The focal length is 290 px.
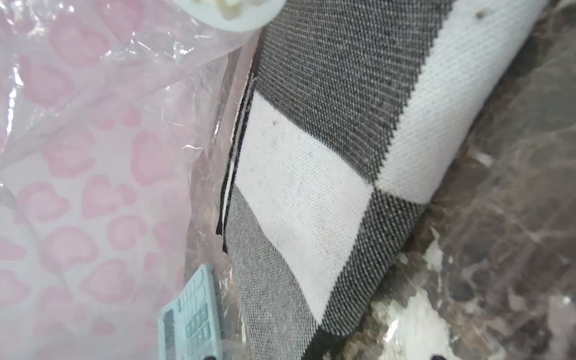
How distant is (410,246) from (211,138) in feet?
1.173

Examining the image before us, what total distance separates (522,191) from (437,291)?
0.162 ft

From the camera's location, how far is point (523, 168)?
0.093 metres

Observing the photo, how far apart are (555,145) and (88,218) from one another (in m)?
0.594

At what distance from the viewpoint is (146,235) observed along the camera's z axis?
550mm

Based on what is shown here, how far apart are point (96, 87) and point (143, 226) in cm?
22.0

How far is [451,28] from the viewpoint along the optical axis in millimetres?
98

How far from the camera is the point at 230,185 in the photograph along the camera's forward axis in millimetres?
277

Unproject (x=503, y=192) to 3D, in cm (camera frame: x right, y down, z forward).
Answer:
(7.8, 0.4, 9.7)

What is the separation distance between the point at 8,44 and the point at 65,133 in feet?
0.392

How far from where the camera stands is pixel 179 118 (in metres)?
0.564

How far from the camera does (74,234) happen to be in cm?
50.5

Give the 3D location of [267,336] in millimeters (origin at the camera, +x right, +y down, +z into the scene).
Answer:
(-13, 98, 189)

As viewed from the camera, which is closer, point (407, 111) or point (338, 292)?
point (407, 111)

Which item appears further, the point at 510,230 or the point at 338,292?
the point at 338,292

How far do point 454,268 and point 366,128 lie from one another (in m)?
0.067

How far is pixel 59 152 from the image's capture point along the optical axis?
495 mm

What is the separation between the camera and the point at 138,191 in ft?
1.778

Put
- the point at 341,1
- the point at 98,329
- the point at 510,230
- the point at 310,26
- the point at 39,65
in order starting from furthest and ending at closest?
the point at 98,329
the point at 39,65
the point at 310,26
the point at 341,1
the point at 510,230

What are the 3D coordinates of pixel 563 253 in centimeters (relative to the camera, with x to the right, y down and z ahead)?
(8.6, 2.1, 8.0)

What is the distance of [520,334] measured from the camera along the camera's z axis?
8.7 centimetres

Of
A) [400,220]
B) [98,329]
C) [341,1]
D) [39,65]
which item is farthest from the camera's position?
[98,329]

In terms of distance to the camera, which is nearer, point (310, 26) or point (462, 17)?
point (462, 17)
